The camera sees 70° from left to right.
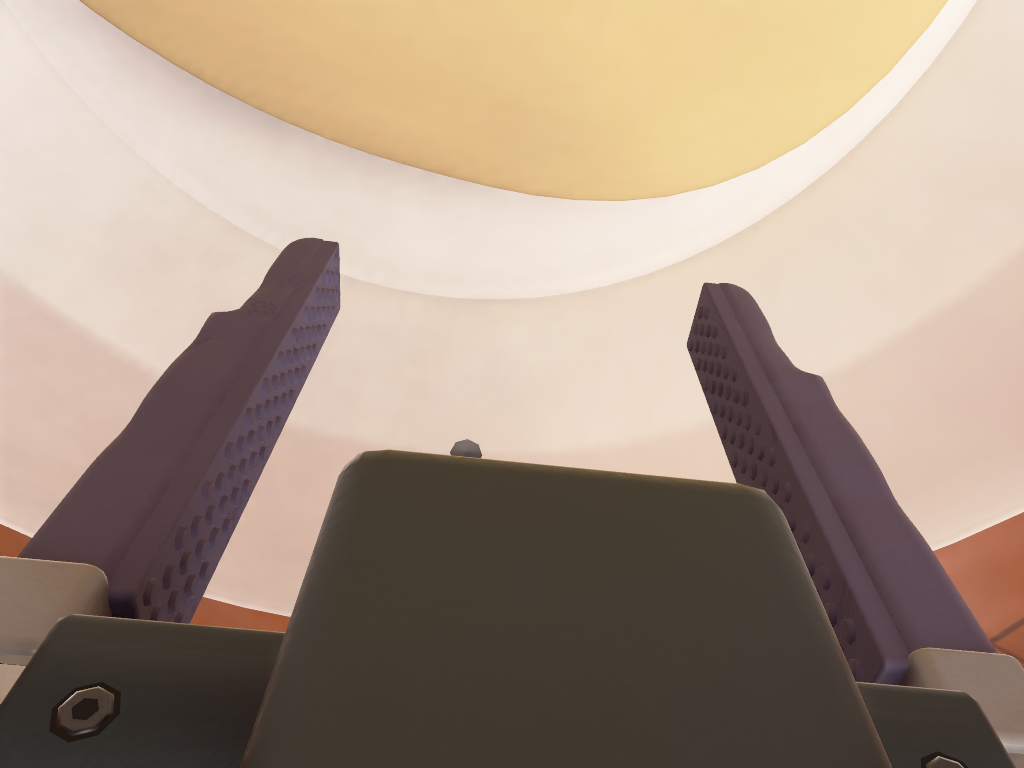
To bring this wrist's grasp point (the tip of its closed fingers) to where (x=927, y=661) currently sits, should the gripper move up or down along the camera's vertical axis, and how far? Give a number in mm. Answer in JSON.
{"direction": "down", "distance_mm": 50}

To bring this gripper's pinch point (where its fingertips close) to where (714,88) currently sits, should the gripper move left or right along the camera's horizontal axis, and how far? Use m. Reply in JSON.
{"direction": "right", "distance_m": 0.059}

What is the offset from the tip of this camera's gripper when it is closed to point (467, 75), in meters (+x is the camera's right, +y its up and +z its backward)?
(-0.015, 0.072, -0.052)

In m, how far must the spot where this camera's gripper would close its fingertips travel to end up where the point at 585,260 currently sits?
0.178

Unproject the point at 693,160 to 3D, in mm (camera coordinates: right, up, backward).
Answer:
(58, 72, -235)

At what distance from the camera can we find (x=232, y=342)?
0.120 metres

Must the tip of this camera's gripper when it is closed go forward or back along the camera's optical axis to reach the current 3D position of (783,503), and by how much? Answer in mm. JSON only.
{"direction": "back", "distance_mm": 57}

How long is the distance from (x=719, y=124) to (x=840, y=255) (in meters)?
0.118

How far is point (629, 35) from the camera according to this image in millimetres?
211

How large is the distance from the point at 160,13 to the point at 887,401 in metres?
0.299

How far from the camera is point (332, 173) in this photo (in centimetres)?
31.9

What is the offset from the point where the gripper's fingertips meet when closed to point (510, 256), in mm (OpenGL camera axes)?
(-2, 39, -171)

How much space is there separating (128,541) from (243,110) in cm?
26.8

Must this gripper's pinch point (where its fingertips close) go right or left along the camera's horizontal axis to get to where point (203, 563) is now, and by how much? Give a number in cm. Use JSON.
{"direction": "left", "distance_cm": 4.2}

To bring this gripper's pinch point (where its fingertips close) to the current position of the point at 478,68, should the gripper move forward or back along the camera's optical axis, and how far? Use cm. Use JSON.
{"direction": "forward", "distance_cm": 5.1}

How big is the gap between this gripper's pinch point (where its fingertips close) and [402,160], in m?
0.103

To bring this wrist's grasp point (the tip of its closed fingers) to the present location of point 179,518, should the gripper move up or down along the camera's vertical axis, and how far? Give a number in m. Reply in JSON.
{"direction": "down", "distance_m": 0.036}

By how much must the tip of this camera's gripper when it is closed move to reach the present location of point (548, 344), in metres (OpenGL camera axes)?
(0.016, -0.002, -0.179)

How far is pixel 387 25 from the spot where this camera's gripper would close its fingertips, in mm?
103

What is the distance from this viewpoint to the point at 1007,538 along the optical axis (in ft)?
1.438
